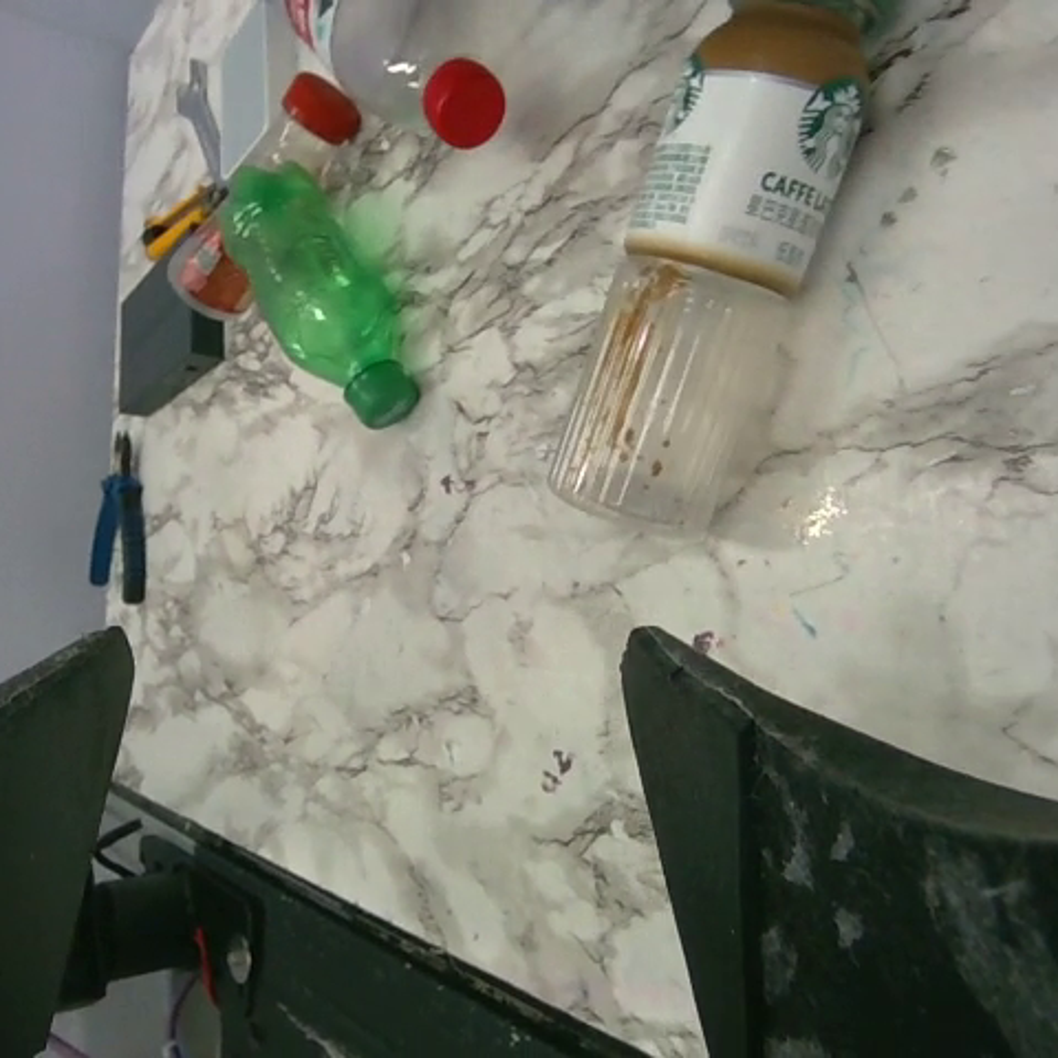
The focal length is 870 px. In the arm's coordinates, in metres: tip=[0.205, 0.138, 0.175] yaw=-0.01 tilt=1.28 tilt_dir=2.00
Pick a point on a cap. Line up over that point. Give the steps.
Cap: at (461, 100)
Going straight down, the gripper lands at: (863, 657)
Error right in the image ≈ -0.109 m
Error up in the image ≈ 0.223 m
Image right, in the arm's axes = (cos(yaw), sin(yaw)) = (cos(-0.01), sin(-0.01)) = (1.000, -0.010)
Image up, in the arm's axes = (-sin(yaw), cos(yaw)) = (0.010, 1.000)
Move = error right × image right + error up × image up = -0.109 × (1.000, -0.010) + 0.223 × (0.010, 1.000) = (-0.107, 0.224) m
Target = tip + move = (0.205, 0.138) + (-0.107, 0.224) = (0.098, 0.362) m
Length of the move = √((-0.107)² + 0.224²) = 0.248 m
Lined up before the move (within 0.02 m)? 0.248 ≥ 0.02, so no
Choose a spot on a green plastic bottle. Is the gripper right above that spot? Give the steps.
Green plastic bottle: at (325, 303)
Going straight down, the gripper lands at: (863, 657)
Error right in the image ≈ -0.210 m
Error up in the image ≈ 0.176 m
Image right, in the arm's axes = (cos(yaw), sin(yaw)) = (cos(-0.01), sin(-0.01)) = (1.000, -0.010)
Image up, in the arm's axes = (-sin(yaw), cos(yaw)) = (0.010, 1.000)
Move = error right × image right + error up × image up = -0.210 × (1.000, -0.010) + 0.176 × (0.010, 1.000) = (-0.208, 0.178) m
Target = tip + move = (0.205, 0.138) + (-0.208, 0.178) = (-0.003, 0.316) m
Length of the move = √((-0.208)² + 0.178²) = 0.274 m
Lined up (within 0.02 m)? 0.274 ≥ 0.02, so no
